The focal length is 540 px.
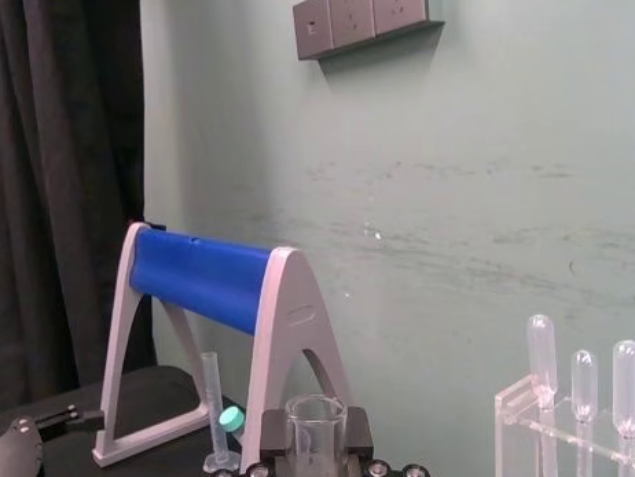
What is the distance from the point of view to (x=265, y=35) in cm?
98.5

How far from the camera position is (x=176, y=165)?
1.349 metres

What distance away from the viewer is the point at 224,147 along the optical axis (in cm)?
116.0

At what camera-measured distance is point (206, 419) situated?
0.692m

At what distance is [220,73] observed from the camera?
44.28 inches

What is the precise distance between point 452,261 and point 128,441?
47.9 centimetres

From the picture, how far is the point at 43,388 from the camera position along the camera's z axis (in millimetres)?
1036

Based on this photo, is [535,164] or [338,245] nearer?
[535,164]

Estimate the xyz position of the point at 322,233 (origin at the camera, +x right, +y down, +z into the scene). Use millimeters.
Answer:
(7, -10, 958)

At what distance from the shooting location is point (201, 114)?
47.83 inches

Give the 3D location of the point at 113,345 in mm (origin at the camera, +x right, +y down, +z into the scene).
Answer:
(-237, 124, 613)

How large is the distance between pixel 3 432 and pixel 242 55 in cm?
76.6

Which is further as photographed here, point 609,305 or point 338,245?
point 338,245

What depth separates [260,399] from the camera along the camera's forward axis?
40.4cm

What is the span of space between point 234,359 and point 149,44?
2.708 feet

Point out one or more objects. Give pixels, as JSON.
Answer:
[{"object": "test tube", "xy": [316, 425]}]

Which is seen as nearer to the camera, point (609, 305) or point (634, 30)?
point (634, 30)

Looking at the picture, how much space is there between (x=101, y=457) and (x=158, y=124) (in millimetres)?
970
